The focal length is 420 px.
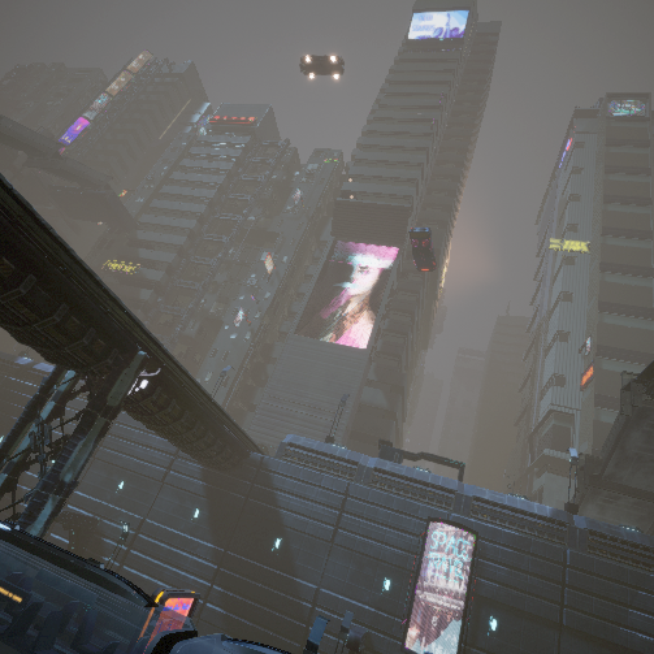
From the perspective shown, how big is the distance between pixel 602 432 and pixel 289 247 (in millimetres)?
40696

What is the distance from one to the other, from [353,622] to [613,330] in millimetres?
42024

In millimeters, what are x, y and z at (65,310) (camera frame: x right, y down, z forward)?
(-8037, -491, 12729)

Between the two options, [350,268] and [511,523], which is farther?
[350,268]

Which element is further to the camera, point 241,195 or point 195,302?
point 241,195

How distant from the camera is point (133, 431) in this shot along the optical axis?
2933cm

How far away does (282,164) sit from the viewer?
6624cm

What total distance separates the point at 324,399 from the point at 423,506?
59.6 ft

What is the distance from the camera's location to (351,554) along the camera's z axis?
22.9m

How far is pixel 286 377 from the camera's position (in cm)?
4258

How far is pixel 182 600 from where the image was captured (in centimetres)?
2272

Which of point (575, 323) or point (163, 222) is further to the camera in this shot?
point (163, 222)

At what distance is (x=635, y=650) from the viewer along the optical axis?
18751mm

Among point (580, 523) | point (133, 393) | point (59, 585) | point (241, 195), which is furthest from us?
point (241, 195)

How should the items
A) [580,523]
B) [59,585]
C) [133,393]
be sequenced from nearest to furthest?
[59,585] < [133,393] < [580,523]

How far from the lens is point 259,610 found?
2187 cm

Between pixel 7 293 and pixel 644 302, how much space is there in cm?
5743

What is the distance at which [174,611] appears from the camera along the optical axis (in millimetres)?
22623

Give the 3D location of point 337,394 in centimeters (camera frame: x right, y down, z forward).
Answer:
(100, 675, 4065)

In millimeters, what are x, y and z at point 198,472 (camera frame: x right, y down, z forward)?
(-8542, 9686, 26831)

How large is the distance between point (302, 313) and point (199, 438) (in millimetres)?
26766

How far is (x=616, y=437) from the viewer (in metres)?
25.3

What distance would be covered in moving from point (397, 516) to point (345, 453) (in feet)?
17.1
